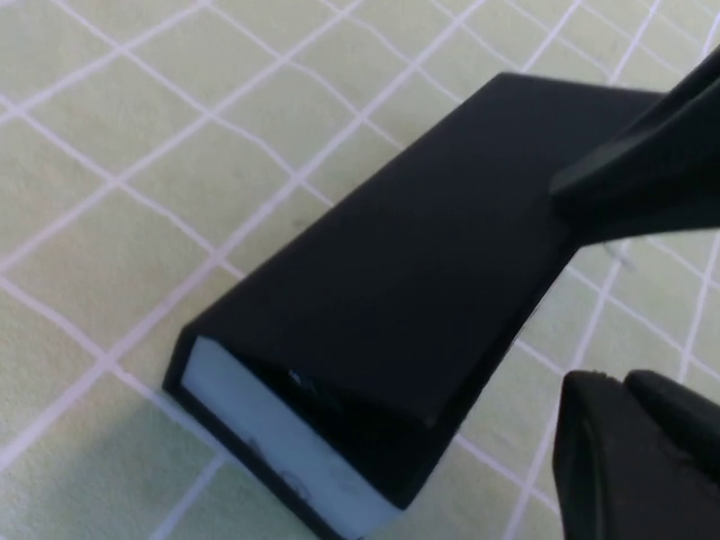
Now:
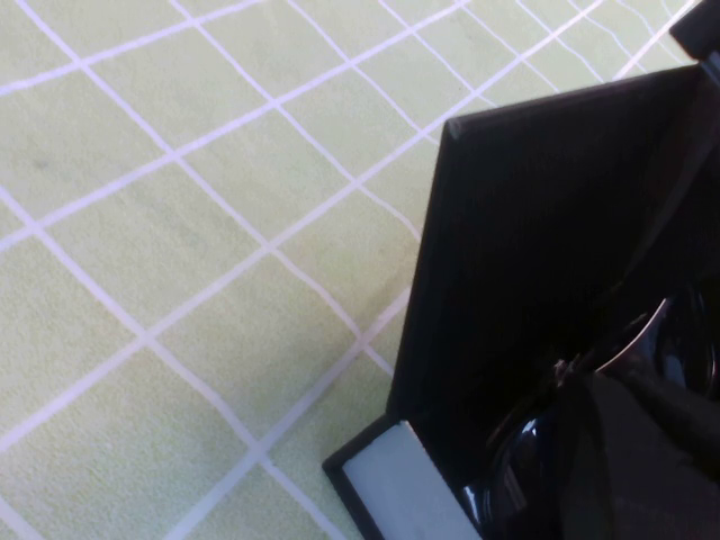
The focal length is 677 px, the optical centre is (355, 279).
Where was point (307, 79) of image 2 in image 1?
[156, 23]
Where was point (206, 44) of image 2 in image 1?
[48, 4]
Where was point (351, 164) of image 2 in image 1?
[204, 97]
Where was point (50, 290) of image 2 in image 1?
out of view
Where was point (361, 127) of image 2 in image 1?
[215, 62]
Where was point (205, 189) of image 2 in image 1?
[48, 136]
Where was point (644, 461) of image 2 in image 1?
on the gripper
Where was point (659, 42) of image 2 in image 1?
out of view
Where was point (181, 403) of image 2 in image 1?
[26, 326]
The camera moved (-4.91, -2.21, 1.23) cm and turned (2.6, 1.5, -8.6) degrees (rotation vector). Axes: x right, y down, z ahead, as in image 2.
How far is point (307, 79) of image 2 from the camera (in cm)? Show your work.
Same point in image 1: (156, 23)
Lens distortion: small
Corrected for the turn = (156, 23) rotated by (-2.6, -1.5, 8.6) degrees = (178, 28)
Shift in x = 178 − 307 = -129 px
Pixels from centre = 178 − 355 = -177 px
Depth = (focal length × move right − pixels from centre × move ahead) ÷ shift = (677 × (-4.91) − (-177) × 1.23) ÷ (-129) = (-3324.07 − (-217.71)) ÷ (-129) = -3106.36 ÷ (-129) = 24.1 cm
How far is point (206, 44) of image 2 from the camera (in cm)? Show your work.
Same point in image 1: (48, 4)
Lens distortion: small
Corrected for the turn = (48, 4) rotated by (-2.6, -1.5, 8.6) degrees = (75, -7)
Shift in x = 75 − 206 = -131 px
Pixels from centre = 75 − 355 = -280 px
Depth = (focal length × move right − pixels from centre × move ahead) ÷ shift = (677 × (-4.91) − (-280) × 1.23) ÷ (-131) = (-3324.07 − (-344.4)) ÷ (-131) = -2979.67 ÷ (-131) = 22.7 cm
